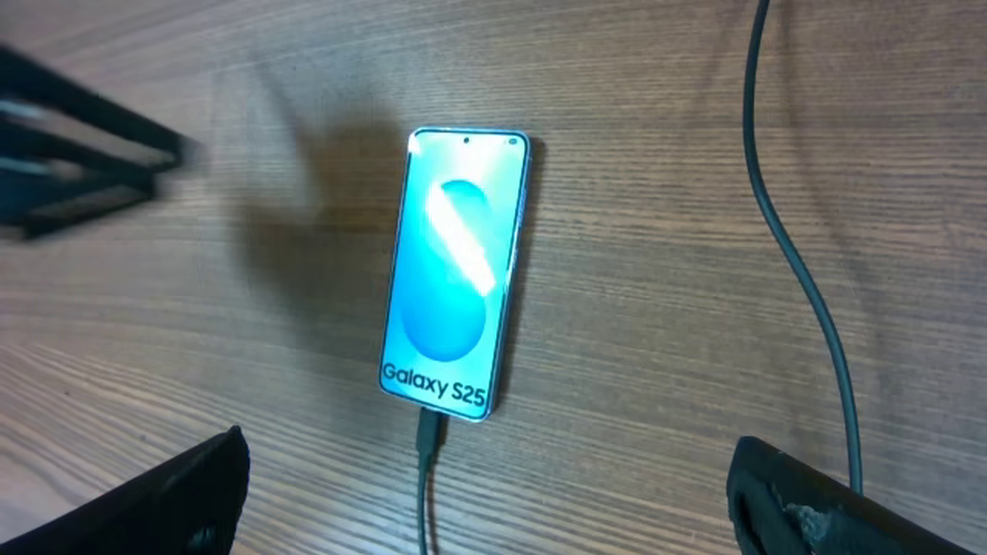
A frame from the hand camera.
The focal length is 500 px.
Query: Should the hand be moved left or right to match up with the phone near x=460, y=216?
Result: left
Query: What's the approach-axis offset to the phone from the fingertips? No need to be exact.
Result: about 7 inches
